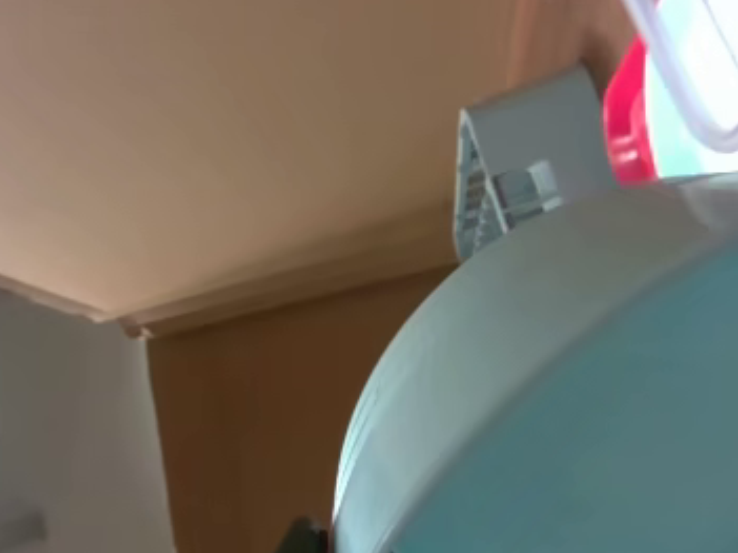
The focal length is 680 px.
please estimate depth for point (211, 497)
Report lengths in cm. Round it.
Around 123 centimeters
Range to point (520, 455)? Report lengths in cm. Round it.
Around 13 centimeters
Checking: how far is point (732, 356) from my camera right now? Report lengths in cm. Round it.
Around 13 centimeters
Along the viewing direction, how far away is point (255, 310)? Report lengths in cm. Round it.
Around 128 centimeters
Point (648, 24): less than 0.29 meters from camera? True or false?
True
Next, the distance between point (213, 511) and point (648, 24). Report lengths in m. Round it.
Around 1.20 meters
